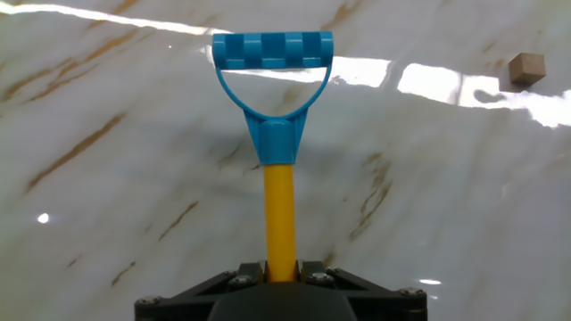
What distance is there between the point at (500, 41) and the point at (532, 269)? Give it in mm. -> 196
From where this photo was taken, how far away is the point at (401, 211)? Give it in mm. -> 314
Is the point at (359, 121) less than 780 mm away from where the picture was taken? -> yes
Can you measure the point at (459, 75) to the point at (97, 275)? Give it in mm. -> 327
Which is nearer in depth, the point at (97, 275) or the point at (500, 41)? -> point at (97, 275)
